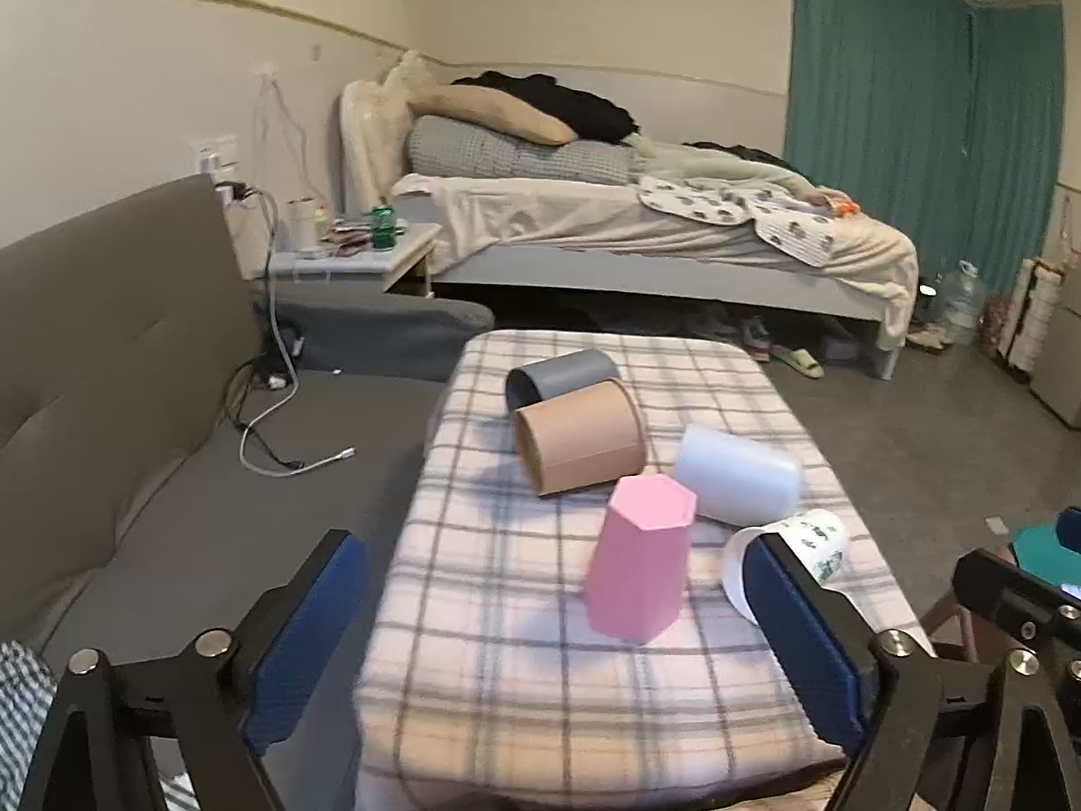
[request] Which sits in front relative to the camera, the plain white cup @ [739, 477] or the pink hexagonal cup @ [639, 564]?
[reply] The pink hexagonal cup.
[request] Does the width of the plain white cup @ [739, 477] exceed 100 millimeters? (yes/no)
[reply] No.
[request] What's the z-distance of the plaid-covered table @ [539, 668] from the camera in millimetres?
[reply] 283 millimeters.
